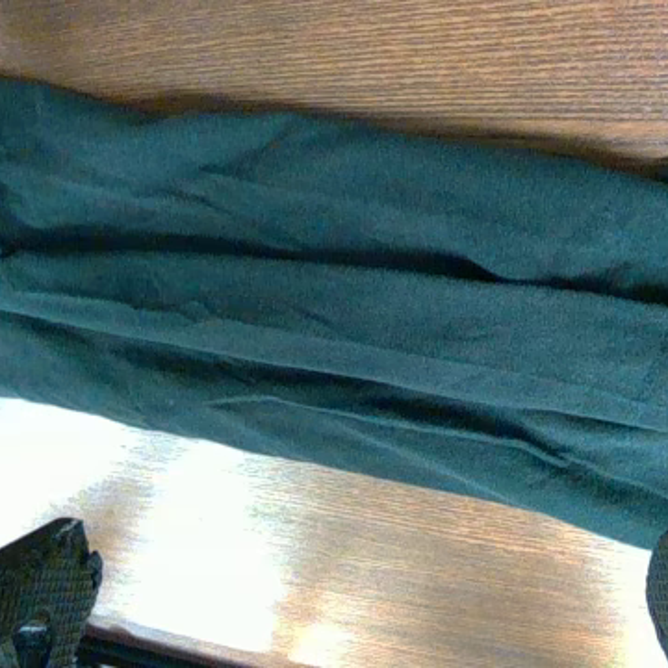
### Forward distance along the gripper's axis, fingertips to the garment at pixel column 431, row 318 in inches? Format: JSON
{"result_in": 6.9}

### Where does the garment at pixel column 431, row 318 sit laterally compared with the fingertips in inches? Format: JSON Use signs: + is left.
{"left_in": -1.0}

